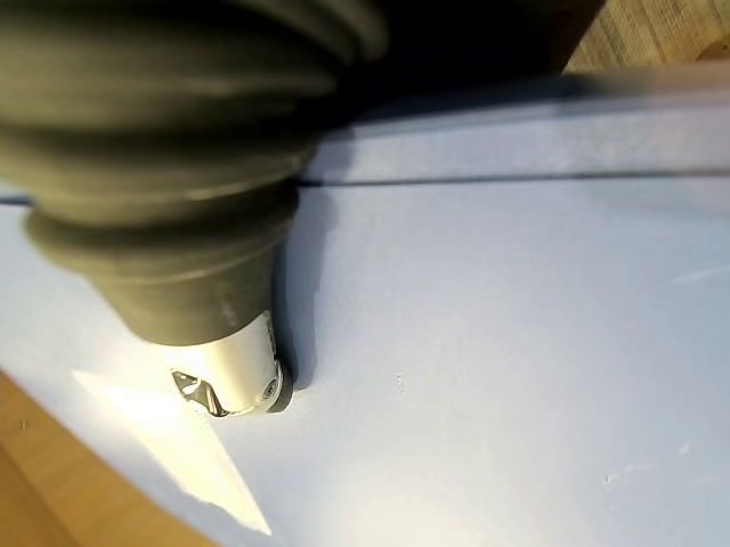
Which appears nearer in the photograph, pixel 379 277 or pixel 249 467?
pixel 379 277

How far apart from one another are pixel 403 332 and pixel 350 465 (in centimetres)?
6.9

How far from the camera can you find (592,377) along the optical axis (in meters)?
0.07

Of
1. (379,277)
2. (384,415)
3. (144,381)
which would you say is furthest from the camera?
(144,381)

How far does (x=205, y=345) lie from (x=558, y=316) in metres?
0.07

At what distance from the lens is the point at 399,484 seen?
123 millimetres

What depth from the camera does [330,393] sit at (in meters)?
0.11

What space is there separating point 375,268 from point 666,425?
61 mm

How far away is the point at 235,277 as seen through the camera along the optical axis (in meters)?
0.07

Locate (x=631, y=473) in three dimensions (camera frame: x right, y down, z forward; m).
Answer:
(0.060, 0.039, 0.076)

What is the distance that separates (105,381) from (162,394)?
0.140 ft

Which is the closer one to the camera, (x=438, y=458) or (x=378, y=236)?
(x=378, y=236)

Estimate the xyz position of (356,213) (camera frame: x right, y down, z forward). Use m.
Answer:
(0.002, -0.015, 0.069)

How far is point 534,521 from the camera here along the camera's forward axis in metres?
0.10

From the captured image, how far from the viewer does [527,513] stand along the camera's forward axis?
101mm

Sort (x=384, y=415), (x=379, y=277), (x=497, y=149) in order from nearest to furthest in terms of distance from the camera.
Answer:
(x=497, y=149), (x=379, y=277), (x=384, y=415)

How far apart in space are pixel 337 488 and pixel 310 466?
14mm

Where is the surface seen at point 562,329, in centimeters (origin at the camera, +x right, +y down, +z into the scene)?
(3.8, 0.7, 6.4)

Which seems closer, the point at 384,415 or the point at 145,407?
the point at 384,415

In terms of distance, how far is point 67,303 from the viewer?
14.4 centimetres

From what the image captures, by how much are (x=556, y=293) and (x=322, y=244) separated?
1.76 inches

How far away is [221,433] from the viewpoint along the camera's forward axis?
0.525 feet

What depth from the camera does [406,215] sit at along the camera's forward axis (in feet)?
0.21
